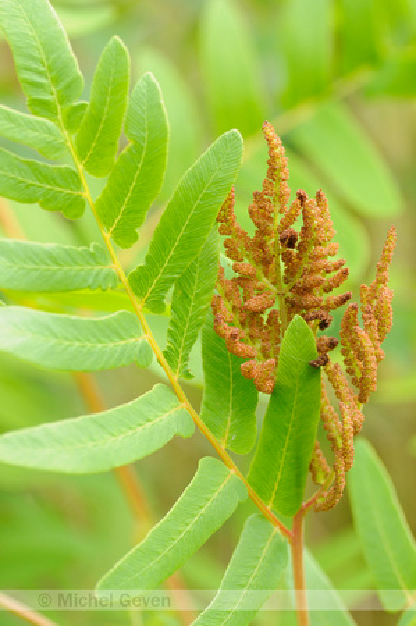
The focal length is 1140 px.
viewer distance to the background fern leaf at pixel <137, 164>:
268 mm
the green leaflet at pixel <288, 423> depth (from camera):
271 mm
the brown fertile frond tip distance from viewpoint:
269 mm
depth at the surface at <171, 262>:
266 mm
